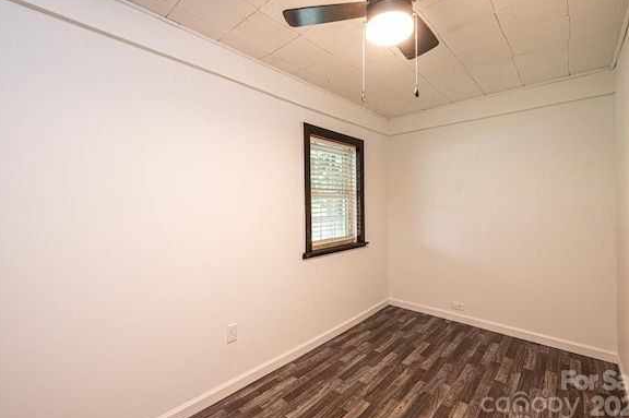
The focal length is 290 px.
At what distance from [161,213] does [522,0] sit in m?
2.53

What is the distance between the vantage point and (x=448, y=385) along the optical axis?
2.22m

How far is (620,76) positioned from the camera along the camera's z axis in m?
2.10

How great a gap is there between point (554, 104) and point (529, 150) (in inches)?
18.3

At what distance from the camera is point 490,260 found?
312 centimetres

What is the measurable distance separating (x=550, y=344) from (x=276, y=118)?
3.40m

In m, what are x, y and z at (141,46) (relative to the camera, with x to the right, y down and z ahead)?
(-1.04, -0.99, 1.75)

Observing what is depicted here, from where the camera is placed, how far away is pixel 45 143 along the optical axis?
1480 millimetres

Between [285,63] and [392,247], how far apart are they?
270 cm

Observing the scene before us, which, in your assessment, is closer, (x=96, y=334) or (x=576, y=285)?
(x=96, y=334)

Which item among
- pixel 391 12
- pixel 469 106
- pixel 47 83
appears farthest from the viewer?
pixel 469 106

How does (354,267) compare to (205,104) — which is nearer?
(205,104)

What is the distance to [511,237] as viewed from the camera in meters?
2.98

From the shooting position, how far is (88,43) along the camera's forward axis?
159 centimetres

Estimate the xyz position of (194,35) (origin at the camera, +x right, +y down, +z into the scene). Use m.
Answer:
(-0.81, -1.19, 1.97)

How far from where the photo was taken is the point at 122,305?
5.65 feet

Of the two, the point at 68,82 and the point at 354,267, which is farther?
the point at 354,267

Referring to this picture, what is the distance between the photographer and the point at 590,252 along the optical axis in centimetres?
255

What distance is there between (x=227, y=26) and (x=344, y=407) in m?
2.71

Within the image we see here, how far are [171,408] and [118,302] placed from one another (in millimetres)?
808

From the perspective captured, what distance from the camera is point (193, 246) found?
2.02 metres

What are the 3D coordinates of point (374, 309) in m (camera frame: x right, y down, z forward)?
(0.77, 1.28, 3.68)

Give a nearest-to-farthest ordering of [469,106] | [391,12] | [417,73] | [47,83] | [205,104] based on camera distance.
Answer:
[391,12] < [47,83] < [205,104] < [417,73] < [469,106]
